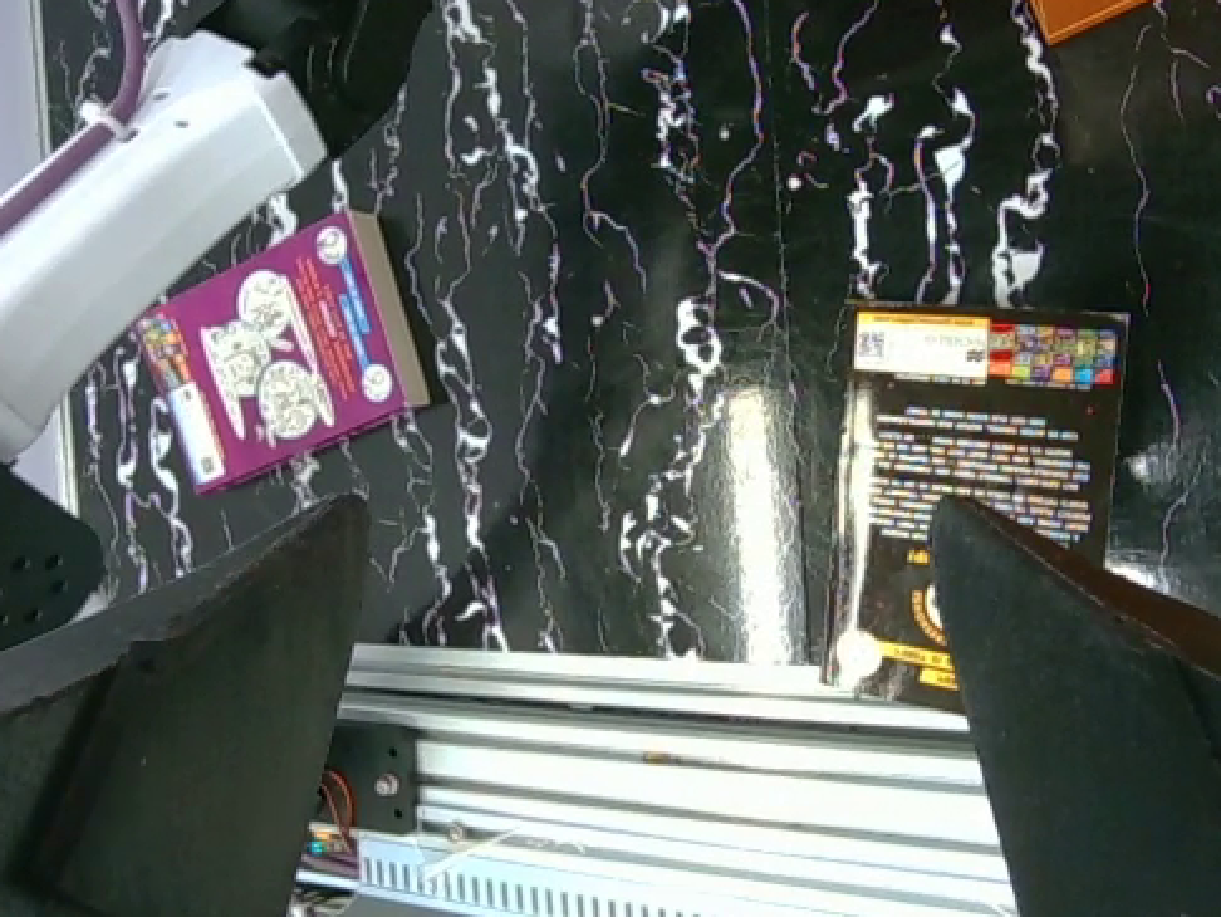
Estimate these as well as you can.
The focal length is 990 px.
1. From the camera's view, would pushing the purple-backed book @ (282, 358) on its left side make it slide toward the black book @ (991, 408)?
Yes
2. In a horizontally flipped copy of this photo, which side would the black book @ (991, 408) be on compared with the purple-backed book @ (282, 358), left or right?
Left
